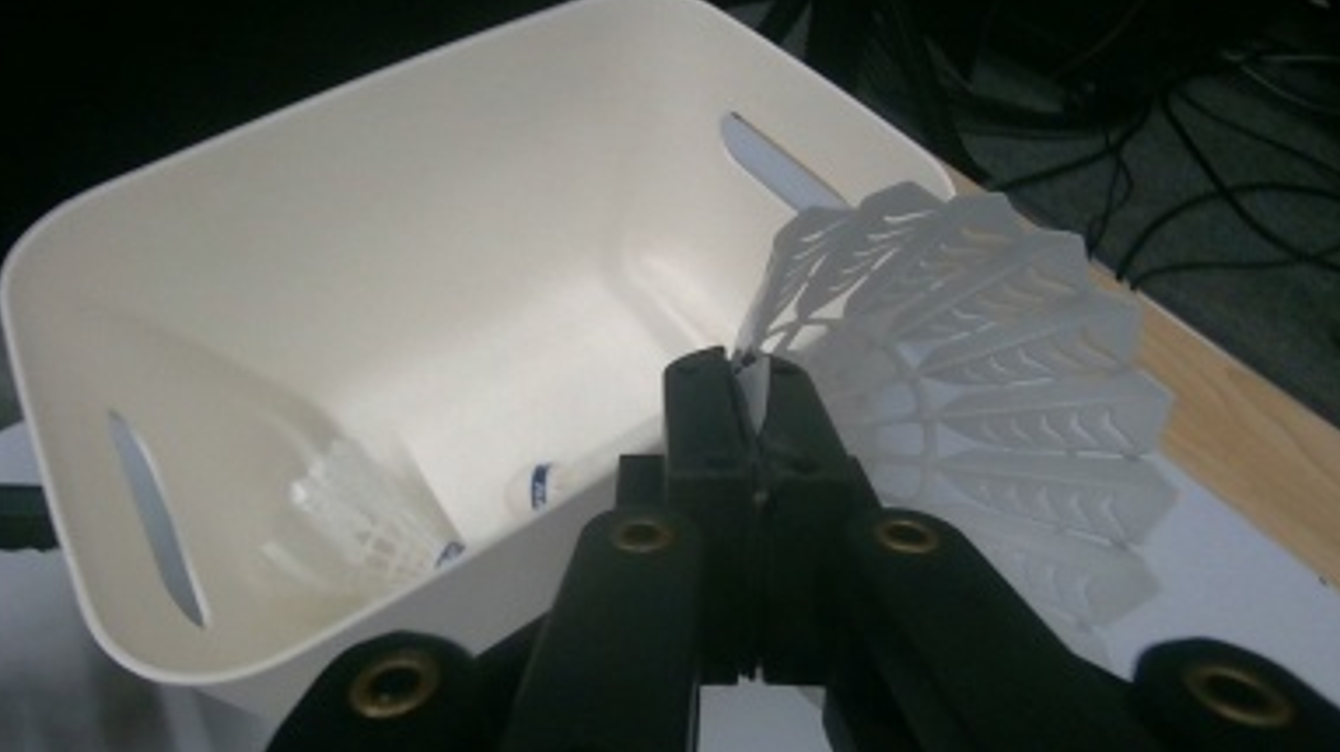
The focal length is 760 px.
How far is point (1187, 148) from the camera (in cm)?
143.5
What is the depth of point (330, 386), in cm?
35.3
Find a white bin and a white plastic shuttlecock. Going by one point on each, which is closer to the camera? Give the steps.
White bin: pixel (421, 271), depth ≈ 34.6 cm
White plastic shuttlecock: pixel (362, 536), depth ≈ 28.3 cm
Compare the depths: 28.3 < 34.6
Closer to the camera: white plastic shuttlecock
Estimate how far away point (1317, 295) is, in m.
1.217
